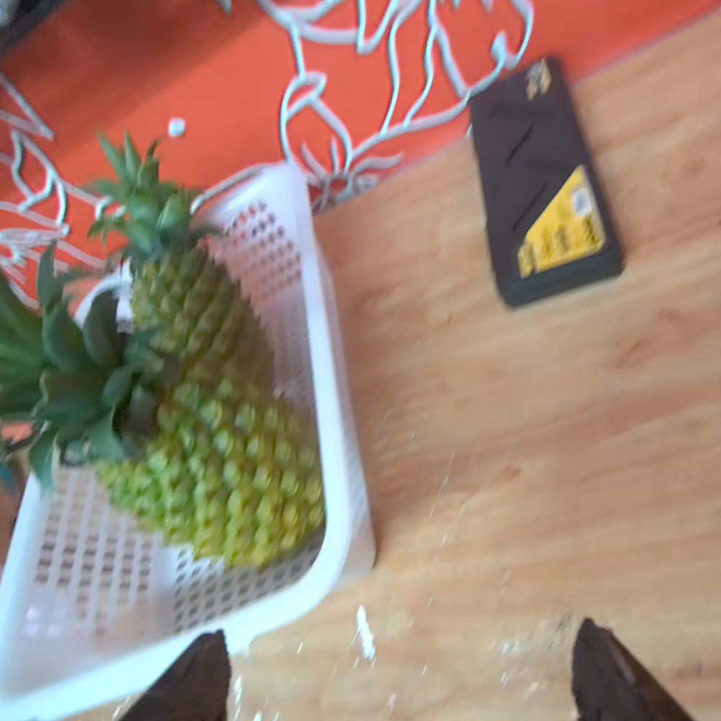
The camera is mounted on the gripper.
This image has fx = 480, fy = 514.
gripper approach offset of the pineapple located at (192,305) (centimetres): 29.7
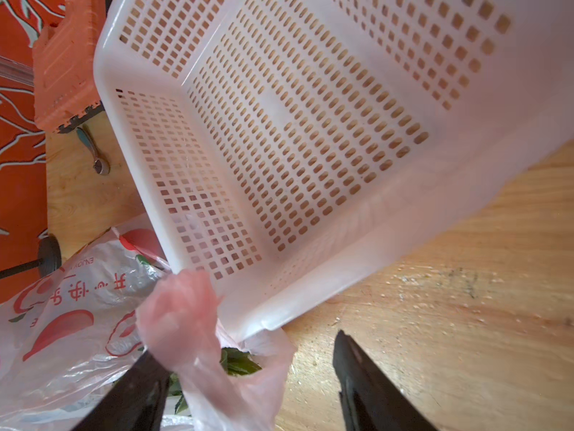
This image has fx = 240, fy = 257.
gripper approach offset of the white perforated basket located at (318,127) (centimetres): 19.8
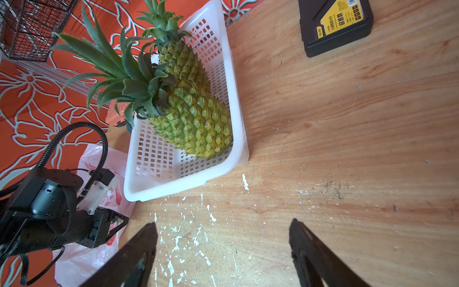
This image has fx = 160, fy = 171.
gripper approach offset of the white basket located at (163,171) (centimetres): 23.6
